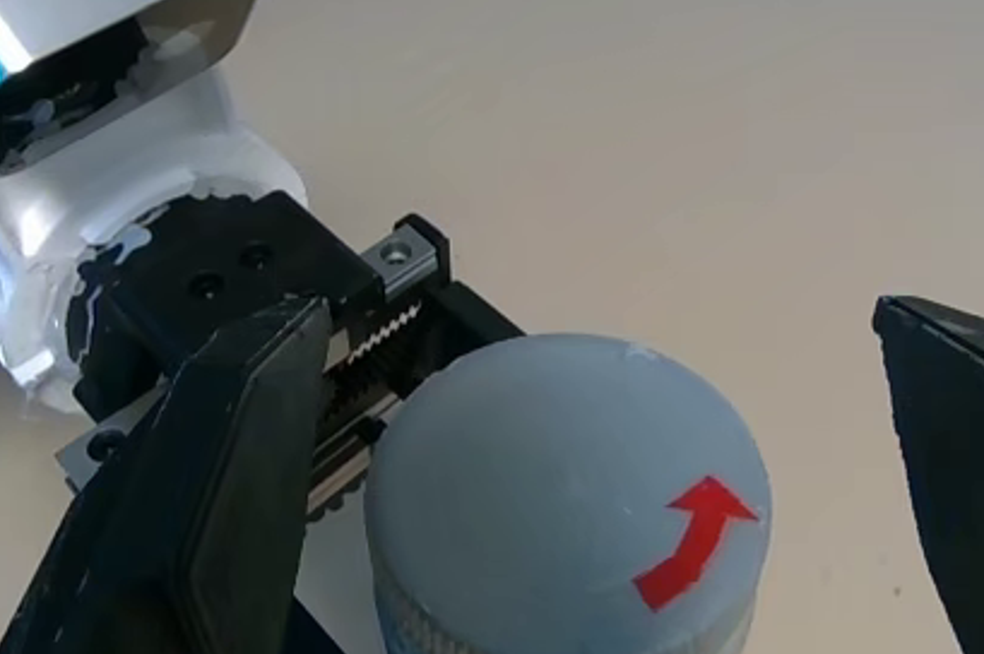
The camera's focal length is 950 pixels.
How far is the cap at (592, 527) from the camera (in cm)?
12.1
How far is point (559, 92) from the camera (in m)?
0.586
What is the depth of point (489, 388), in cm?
13.6
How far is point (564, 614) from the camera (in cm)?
11.1
